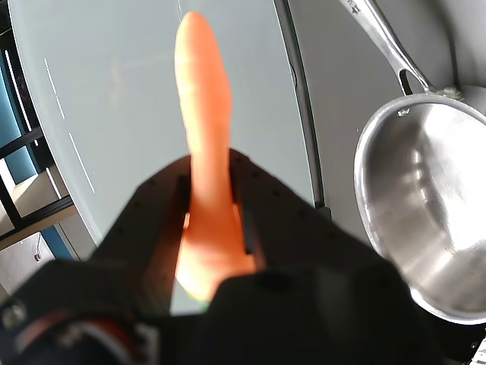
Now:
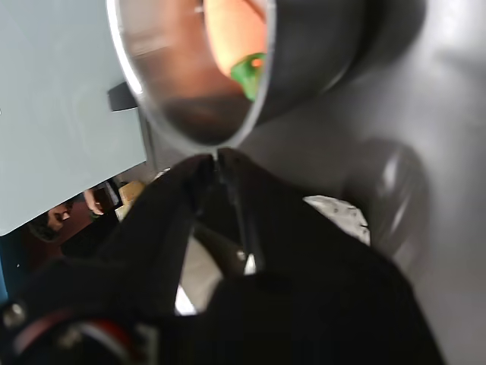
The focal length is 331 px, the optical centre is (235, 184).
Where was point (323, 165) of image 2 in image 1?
out of view
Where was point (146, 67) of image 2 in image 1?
[395, 240]
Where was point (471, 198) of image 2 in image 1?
out of view
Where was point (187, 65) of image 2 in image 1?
[421, 234]
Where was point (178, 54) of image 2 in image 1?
[415, 225]
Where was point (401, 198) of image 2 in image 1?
out of view
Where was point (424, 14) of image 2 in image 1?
out of view
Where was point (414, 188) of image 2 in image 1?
out of view
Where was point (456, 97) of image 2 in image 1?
out of view
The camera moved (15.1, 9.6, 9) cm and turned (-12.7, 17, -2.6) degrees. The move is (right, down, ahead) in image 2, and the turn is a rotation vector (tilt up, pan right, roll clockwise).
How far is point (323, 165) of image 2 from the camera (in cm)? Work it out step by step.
In image 1: out of view, so can't triangulate
Estimated depth ≈ 26.9 cm
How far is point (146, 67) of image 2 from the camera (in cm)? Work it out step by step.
In image 1: (395, 240)
Lens distortion: too large to triangulate
Estimated depth ≈ 27.2 cm
